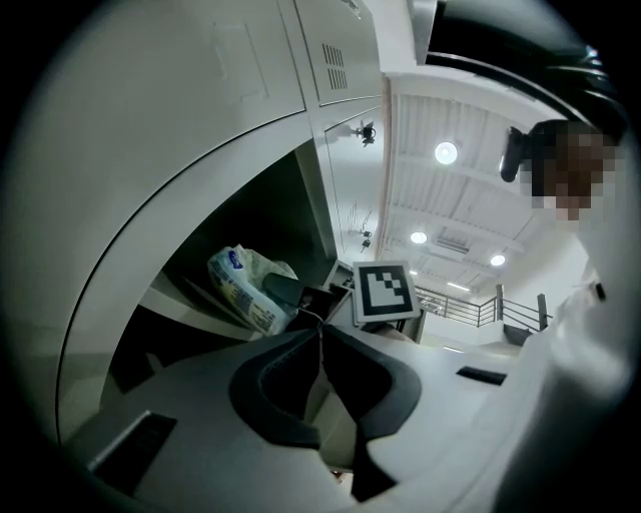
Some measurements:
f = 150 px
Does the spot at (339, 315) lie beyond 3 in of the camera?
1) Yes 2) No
1
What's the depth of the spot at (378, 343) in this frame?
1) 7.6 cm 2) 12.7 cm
1
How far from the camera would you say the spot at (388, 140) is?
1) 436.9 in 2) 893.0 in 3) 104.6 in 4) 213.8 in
3
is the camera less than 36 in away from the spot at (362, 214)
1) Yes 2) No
1
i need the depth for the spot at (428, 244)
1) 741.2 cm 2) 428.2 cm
2
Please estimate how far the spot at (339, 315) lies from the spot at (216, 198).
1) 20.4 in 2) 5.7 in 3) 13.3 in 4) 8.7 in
2
